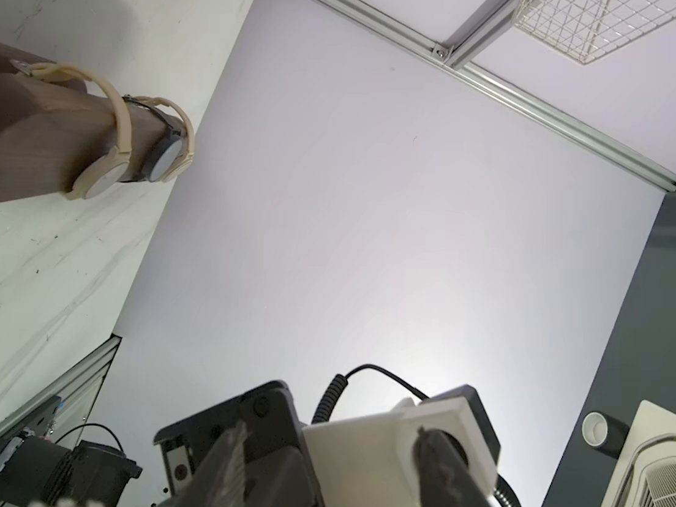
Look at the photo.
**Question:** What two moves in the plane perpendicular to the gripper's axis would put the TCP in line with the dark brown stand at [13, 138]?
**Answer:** Left by 4.8 in, up by 1.7 in.

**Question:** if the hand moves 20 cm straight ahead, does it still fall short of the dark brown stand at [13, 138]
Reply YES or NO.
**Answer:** NO.

